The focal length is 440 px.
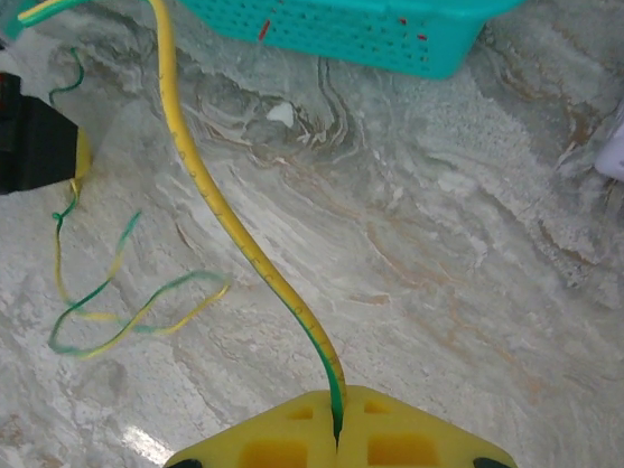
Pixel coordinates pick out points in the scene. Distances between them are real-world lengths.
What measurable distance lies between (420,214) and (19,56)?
0.375 metres

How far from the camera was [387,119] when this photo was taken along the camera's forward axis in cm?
30.1

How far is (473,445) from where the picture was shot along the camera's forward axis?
0.065m

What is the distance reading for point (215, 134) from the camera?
0.327m

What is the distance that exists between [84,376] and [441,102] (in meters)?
0.303

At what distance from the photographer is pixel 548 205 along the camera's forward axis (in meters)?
0.260

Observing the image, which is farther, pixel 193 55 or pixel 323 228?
pixel 193 55

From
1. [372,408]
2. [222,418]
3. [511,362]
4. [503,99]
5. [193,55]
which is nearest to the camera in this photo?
[372,408]

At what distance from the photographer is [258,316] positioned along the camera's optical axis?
11.00 inches

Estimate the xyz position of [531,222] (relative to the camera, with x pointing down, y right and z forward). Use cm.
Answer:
(-0.7, 13.4, 25.9)

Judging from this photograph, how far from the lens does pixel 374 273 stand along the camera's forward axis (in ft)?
0.890

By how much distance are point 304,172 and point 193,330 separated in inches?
5.05

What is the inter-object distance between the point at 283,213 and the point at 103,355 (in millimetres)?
153

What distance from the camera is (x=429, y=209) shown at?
10.85 inches

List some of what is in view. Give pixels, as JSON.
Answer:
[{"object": "yellow-green wire", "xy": [212, 199]}]

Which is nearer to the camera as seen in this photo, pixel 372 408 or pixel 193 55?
pixel 372 408

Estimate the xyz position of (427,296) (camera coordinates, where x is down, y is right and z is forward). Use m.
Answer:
(0.038, 0.070, 0.260)

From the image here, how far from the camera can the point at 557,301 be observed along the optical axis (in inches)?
9.57
